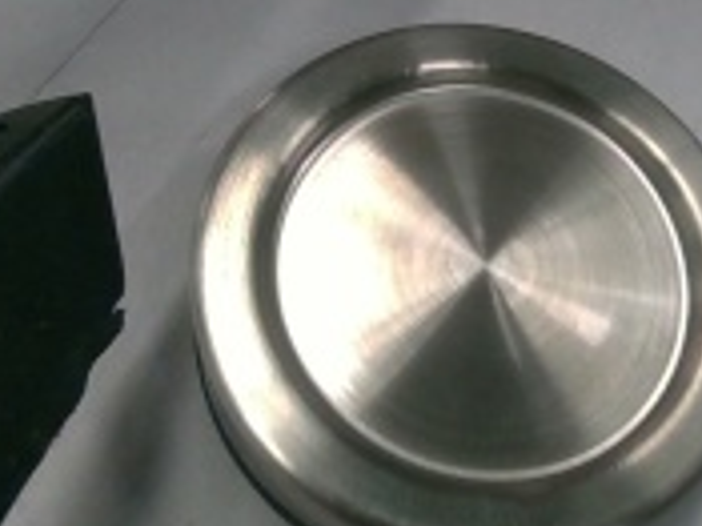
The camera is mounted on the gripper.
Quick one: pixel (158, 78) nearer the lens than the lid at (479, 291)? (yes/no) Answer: No.
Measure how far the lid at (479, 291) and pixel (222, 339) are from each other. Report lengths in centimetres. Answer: 3.1 cm.
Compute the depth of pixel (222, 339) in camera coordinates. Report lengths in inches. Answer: 4.1 in.
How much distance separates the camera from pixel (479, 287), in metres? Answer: 0.108 m.
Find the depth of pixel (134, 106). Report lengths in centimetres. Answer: 13.6 cm.
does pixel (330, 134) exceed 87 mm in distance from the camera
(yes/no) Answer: Yes.
